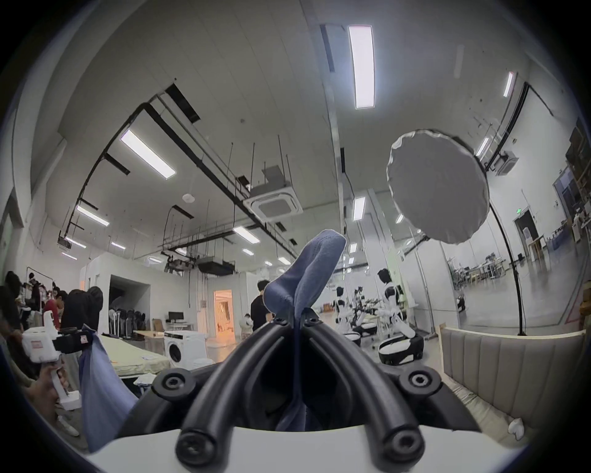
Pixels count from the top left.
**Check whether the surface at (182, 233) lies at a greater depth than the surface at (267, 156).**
Yes

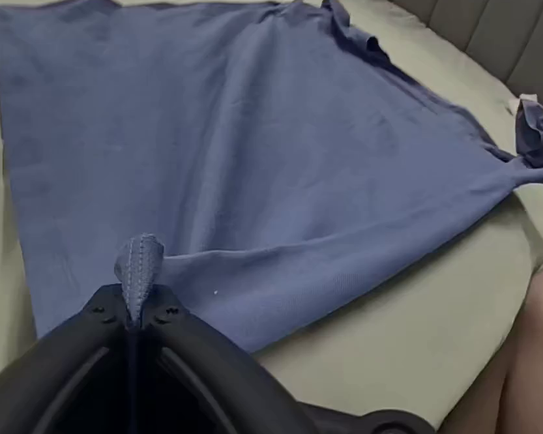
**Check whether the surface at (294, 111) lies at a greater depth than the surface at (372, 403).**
Yes

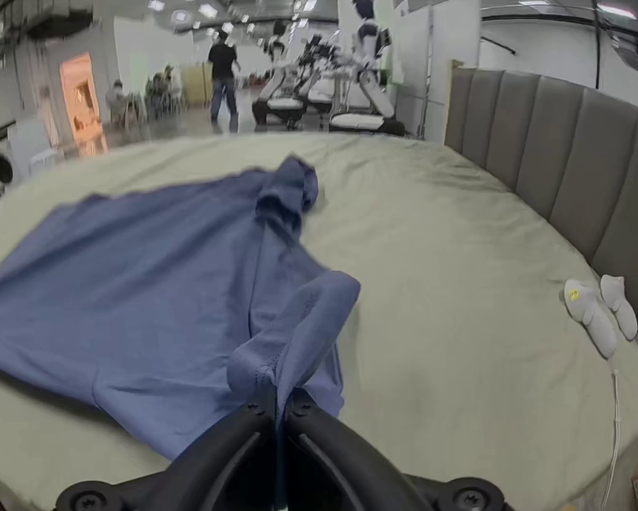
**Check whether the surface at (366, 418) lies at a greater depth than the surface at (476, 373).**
No

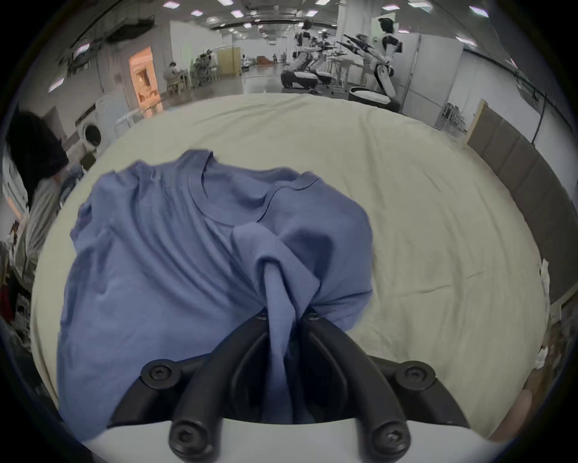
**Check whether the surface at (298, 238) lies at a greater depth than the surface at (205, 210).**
No

